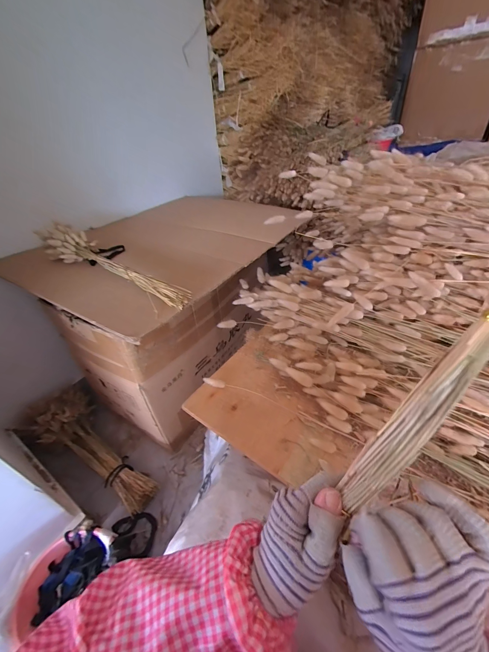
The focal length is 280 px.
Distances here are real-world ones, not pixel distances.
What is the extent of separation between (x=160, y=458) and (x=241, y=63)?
67.51 inches

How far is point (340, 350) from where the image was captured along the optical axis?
511mm

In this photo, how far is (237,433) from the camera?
0.468m

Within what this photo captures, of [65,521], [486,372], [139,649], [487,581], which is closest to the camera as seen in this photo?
[487,581]

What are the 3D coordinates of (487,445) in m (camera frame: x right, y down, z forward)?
(0.346, 0.170, 0.399)

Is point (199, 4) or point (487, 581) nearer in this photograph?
point (487, 581)

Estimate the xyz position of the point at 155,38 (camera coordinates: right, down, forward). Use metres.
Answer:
(-0.338, -1.096, 1.070)

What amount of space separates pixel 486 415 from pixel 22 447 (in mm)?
1358

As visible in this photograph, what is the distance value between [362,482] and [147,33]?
1.514 metres

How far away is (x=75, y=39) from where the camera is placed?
0.781 m

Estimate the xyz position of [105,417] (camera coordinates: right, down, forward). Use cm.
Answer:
(-61.4, 40.6, 124.1)

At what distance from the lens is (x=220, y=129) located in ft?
4.884

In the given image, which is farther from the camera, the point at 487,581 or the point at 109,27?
the point at 109,27

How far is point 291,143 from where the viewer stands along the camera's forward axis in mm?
1385

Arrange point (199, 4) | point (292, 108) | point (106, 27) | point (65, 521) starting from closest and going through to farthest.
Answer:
point (65, 521), point (106, 27), point (199, 4), point (292, 108)

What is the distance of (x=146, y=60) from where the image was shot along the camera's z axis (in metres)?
1.067

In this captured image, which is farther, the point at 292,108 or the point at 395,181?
the point at 292,108

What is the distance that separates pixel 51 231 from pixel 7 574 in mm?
877

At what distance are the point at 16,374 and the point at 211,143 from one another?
143.1 cm

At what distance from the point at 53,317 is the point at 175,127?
1043 millimetres

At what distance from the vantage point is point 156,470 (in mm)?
1039

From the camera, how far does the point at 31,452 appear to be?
1.035 meters

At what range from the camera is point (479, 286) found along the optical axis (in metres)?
0.443
